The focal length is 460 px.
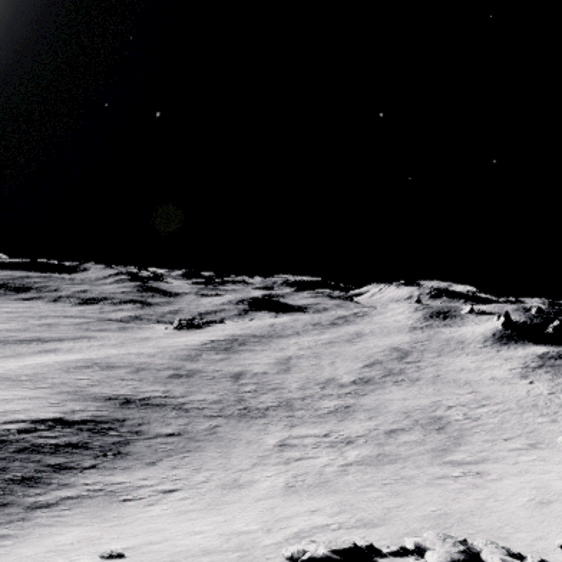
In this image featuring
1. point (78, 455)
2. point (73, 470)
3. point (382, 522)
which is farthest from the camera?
point (78, 455)

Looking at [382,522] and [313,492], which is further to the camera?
[313,492]

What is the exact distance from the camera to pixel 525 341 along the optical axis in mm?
78778

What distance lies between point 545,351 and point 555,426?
126 ft

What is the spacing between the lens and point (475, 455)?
3019 centimetres

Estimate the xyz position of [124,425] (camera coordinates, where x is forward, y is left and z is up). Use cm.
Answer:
(3375, 1196, -1110)

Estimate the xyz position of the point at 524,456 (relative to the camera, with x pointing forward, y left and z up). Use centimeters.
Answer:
(2942, -1535, -1135)

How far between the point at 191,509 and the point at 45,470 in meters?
9.27

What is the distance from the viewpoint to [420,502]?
65.7 feet

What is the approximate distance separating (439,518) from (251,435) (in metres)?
19.4

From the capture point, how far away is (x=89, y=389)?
141 ft

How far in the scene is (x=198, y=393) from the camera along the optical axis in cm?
4713

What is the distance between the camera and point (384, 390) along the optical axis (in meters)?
52.0

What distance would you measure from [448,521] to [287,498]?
766 cm

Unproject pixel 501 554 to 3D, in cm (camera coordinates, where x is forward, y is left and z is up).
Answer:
(1318, -630, -795)

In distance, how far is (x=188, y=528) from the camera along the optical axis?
58.6 feet

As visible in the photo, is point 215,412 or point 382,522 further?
point 215,412

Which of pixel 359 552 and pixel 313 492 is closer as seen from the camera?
pixel 359 552

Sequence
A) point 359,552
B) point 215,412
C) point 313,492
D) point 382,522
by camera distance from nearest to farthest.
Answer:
1. point 359,552
2. point 382,522
3. point 313,492
4. point 215,412

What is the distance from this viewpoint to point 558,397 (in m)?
45.8

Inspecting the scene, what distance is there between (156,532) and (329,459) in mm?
14833

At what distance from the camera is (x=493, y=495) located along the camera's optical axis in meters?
20.8

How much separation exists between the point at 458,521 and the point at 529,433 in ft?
73.9
